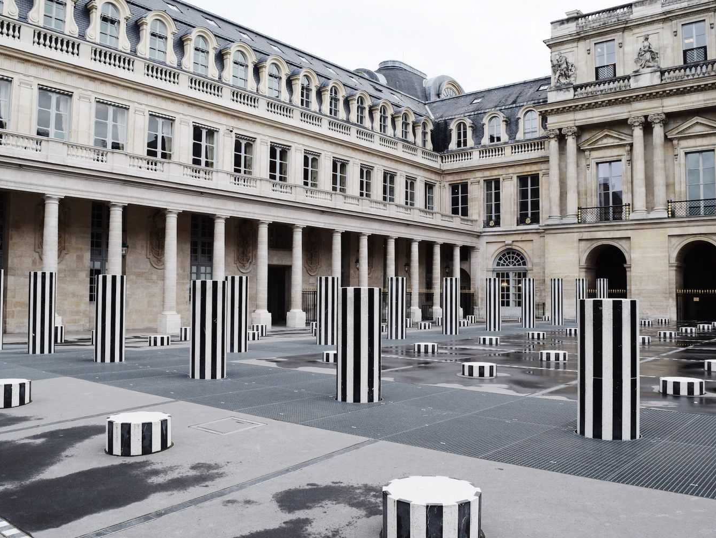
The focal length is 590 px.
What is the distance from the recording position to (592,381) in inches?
278

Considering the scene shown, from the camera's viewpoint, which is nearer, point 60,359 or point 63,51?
point 60,359

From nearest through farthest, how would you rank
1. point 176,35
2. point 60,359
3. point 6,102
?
point 60,359 → point 6,102 → point 176,35

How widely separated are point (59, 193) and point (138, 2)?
11.9 m

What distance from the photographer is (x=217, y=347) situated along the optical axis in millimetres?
11579

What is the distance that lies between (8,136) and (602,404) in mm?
22311

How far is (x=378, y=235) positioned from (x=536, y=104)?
1564cm

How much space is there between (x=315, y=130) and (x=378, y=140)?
634 centimetres

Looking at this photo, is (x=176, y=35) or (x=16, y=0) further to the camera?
(x=176, y=35)

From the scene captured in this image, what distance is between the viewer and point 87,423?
24.6 ft

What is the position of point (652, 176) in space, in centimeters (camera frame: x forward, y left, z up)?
(3695, -1840, 579)

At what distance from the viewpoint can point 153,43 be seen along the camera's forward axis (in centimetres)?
2825

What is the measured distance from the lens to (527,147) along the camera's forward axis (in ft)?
139

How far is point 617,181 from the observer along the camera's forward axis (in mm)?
38526

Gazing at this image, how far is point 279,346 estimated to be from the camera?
19278mm

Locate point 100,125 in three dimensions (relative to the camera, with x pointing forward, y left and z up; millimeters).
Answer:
(25716, 11365, 6335)

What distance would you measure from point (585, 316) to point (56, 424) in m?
6.75

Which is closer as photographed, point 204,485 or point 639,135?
point 204,485

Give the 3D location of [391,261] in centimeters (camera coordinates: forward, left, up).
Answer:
(3663, -208, 49)

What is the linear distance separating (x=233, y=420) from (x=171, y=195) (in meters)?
20.1

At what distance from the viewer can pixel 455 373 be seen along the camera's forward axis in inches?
496

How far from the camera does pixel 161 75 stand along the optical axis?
1086 inches

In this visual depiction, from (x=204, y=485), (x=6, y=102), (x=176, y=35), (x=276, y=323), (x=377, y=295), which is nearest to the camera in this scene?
(x=204, y=485)
